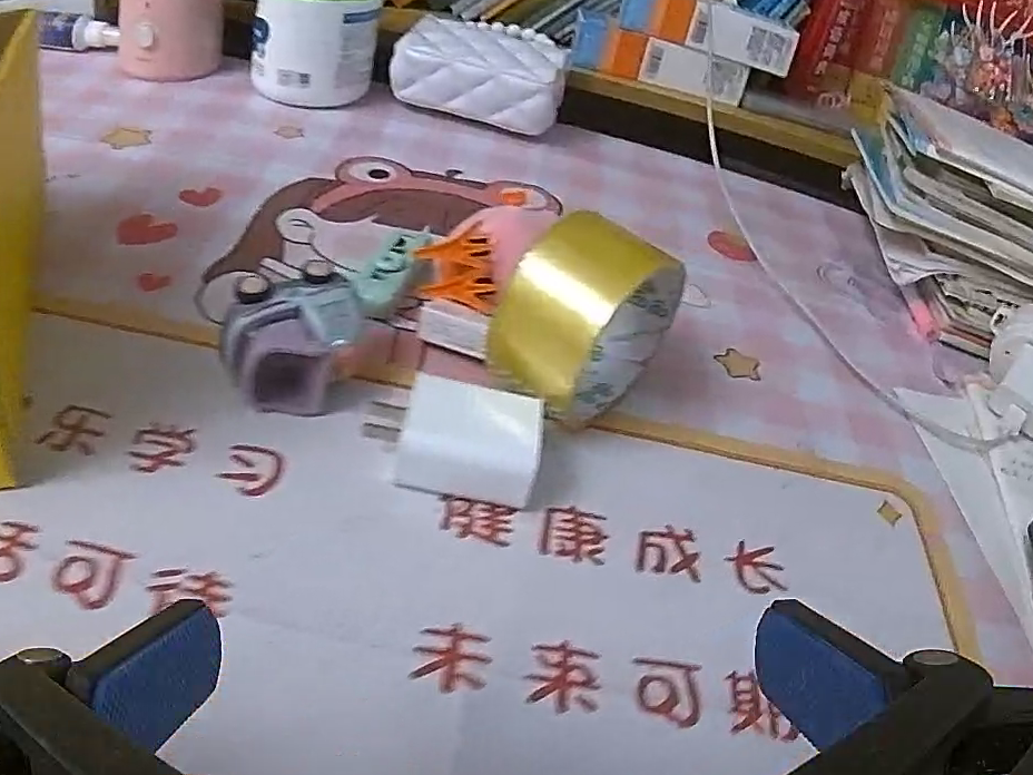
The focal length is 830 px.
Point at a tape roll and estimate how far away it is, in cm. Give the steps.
Location: (583, 315)
Endpoints: (533, 394), (631, 233)
Apparent size = sqrt((631 - 533)^2 + (394 - 233)^2) = 188 px
Real size: about 7.3 cm
Distance = focal length * real size / apparent size = 830 * 7.3 / 188 = 32.2 cm
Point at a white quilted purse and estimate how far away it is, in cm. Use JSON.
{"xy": [498, 74], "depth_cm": 54.6}
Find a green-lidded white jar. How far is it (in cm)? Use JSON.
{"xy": [318, 8], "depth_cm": 50.9}
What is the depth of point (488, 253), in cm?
36.5
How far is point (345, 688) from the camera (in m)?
0.24
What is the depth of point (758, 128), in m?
0.63
